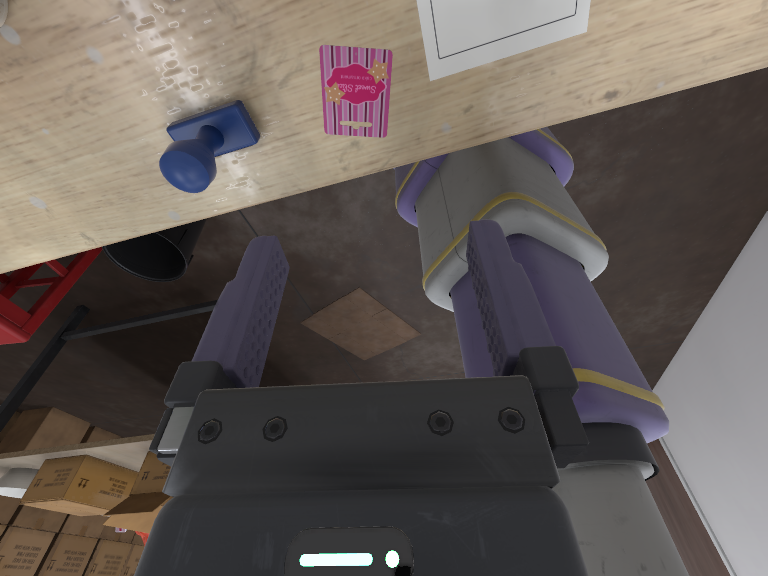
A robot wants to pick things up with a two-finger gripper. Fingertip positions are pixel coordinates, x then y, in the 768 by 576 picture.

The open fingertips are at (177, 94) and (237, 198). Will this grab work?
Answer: Yes

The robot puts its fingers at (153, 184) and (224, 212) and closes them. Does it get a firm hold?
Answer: No

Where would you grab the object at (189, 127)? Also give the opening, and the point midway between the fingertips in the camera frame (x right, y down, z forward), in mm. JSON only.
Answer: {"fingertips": [[170, 117], [220, 187]], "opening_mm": 52, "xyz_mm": [-130, -92, 239]}

